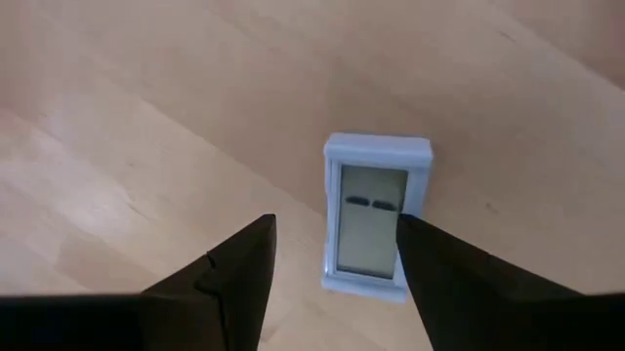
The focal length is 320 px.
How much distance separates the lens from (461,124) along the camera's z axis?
10.1 centimetres

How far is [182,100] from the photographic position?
0.400ft

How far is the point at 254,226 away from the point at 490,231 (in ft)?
0.27

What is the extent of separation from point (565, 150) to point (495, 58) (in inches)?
1.44

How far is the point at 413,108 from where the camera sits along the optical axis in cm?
10.3

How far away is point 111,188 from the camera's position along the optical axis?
150 mm

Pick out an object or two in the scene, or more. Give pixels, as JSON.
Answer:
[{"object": "grey window", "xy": [370, 229]}]

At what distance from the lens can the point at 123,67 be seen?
12.3 centimetres

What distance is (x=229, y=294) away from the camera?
6.1 centimetres

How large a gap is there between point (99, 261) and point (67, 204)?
37mm

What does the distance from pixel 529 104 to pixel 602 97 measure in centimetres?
1.8

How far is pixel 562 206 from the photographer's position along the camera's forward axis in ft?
0.34

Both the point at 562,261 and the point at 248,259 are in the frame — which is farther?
the point at 562,261

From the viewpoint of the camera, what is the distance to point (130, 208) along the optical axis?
15.3cm

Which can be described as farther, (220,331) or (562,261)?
(562,261)

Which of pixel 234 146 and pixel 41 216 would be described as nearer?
pixel 234 146

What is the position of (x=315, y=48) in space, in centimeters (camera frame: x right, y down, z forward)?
(0.1, -4.0, 10.2)

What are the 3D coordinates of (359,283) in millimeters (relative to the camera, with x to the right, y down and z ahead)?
(20, 45, 128)
